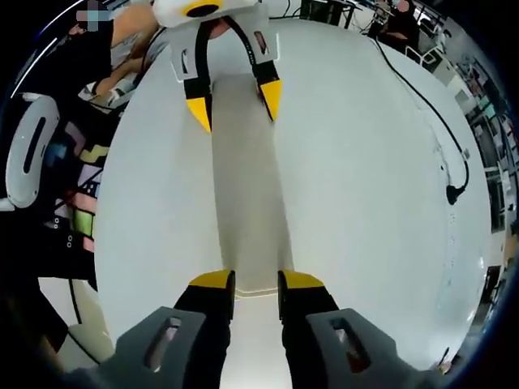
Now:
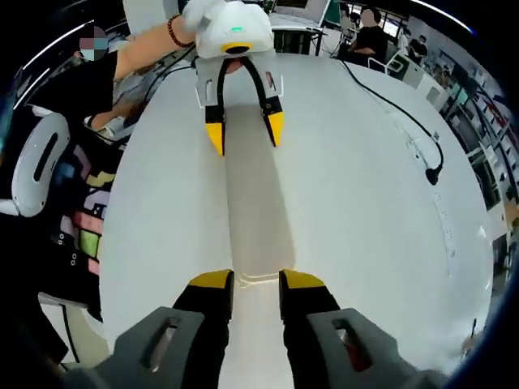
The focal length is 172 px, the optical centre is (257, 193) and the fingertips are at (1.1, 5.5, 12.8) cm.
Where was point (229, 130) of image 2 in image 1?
[218, 104]
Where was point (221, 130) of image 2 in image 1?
[206, 106]
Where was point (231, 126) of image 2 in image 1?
[220, 99]
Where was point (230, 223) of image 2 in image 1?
[217, 211]
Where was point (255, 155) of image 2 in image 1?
[248, 131]
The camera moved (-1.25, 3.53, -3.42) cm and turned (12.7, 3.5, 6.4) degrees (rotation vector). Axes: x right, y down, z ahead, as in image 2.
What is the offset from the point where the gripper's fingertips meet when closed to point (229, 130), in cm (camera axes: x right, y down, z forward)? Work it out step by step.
In image 1: (218, 104)
Lens distortion: too large to triangulate
Depth by eye: about 22.4 cm
Right of the camera: about -3.8 cm
Down from the camera: about -8.8 cm
From the fingertips = (right, down, depth) - fingertips = (-3.8, -8.8, 22.4) - (1.1, 5.5, 12.8) = (-4.9, -14.3, 9.6) cm
If I closed now, would that point be between the fingertips? no
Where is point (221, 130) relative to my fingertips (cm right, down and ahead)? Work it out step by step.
In image 1: (206, 106)
Lens distortion: too large to triangulate
Depth by eye: about 19.9 cm
Right of the camera: about -4.4 cm
Down from the camera: about -7.8 cm
From the fingertips = (right, down, depth) - fingertips = (-4.4, -7.8, 19.9) - (1.1, 5.5, 12.8) = (-5.5, -13.3, 7.1) cm
If I closed now, would that point be between the fingertips? no
